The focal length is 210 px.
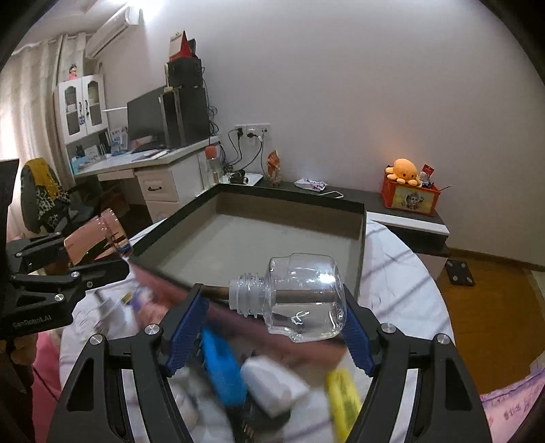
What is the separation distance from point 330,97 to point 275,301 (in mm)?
1254

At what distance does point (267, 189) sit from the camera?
365mm

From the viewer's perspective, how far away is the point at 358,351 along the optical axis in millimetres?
70

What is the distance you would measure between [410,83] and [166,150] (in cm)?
149.9

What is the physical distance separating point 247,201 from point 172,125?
100.1 cm

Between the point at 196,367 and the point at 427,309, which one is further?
the point at 427,309

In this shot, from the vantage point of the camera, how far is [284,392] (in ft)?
0.405

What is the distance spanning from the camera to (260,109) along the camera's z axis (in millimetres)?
1151

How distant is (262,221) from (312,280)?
11.20 inches

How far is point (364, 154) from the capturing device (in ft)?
3.635

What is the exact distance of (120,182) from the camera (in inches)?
77.55

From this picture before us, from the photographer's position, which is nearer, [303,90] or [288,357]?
[288,357]

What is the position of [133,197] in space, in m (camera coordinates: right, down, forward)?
(-1.578, -0.419, 2.072)

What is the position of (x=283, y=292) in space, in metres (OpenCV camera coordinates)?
(0.007, 0.026, 0.091)

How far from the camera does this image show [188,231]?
0.346 meters

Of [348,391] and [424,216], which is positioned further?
[424,216]

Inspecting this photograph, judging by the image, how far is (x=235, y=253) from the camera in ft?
1.016
